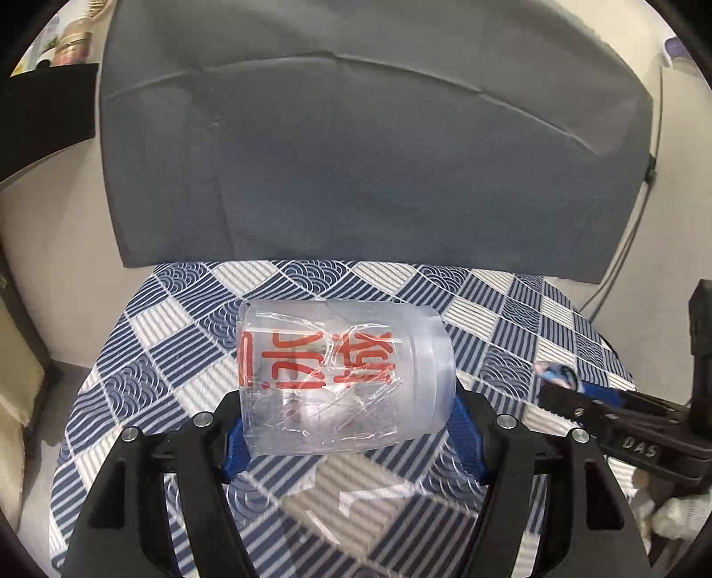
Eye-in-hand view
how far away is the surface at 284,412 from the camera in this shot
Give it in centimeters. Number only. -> 7.5
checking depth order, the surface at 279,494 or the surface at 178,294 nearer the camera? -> surface at 279,494
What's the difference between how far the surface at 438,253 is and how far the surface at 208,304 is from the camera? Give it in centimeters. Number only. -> 12.3
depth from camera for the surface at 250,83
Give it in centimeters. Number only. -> 24.8
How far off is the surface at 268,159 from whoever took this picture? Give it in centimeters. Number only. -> 31.9
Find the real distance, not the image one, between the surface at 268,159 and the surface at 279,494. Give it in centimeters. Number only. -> 37.0
